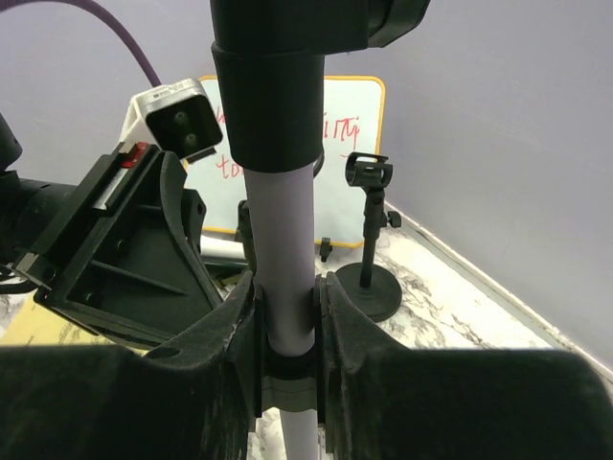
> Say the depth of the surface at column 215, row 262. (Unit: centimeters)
58.7 cm
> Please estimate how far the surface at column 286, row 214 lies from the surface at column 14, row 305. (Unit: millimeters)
658 mm
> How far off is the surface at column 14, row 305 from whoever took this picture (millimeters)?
569 mm
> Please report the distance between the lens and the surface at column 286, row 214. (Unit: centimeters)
10.0 cm
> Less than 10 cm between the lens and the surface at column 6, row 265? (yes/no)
no
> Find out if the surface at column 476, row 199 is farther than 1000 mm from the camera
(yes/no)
no
